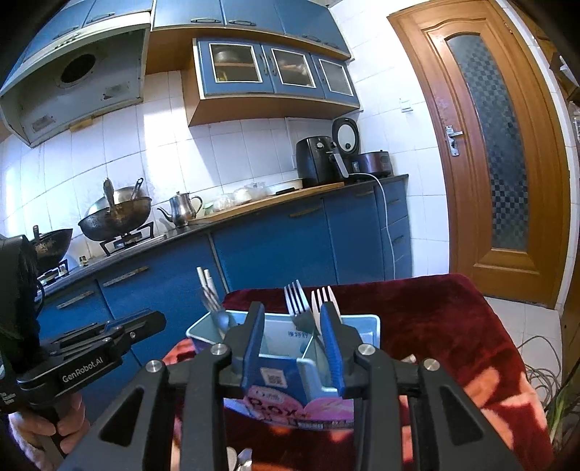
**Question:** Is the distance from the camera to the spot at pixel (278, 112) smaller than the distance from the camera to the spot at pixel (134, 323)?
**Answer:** No.

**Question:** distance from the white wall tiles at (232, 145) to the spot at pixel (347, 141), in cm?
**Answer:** 76.7

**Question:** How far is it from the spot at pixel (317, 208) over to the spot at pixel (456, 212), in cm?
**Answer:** 90.0

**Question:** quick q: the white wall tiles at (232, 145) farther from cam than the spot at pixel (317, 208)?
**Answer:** Yes.

